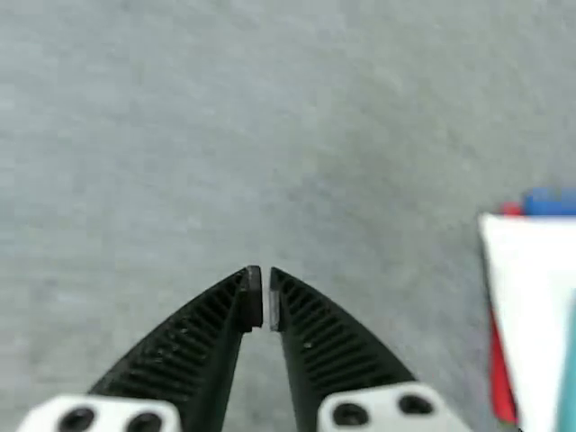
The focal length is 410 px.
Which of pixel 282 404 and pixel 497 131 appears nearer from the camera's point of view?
pixel 282 404

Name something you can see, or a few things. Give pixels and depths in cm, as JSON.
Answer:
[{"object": "white shirt", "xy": [535, 296], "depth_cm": 24.1}]

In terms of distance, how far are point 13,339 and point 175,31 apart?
8.53 inches

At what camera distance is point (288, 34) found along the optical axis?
0.296 m

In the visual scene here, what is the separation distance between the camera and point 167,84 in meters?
0.274

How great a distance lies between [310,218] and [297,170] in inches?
1.35

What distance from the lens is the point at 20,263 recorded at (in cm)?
24.1

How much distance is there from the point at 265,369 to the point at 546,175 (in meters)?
0.255

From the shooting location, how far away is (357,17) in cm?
30.9

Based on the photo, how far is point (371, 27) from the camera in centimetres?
30.9

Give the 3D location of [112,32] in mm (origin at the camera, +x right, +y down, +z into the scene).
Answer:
(-109, -118, 272)

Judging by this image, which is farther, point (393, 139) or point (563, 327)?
point (393, 139)

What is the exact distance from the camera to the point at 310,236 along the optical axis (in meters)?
0.275

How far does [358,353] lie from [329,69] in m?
0.250

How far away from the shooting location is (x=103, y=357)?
24.1cm

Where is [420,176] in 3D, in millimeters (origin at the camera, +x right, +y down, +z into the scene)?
(104, -25, 297)

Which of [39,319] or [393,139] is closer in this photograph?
[39,319]

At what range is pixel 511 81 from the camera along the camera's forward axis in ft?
1.061
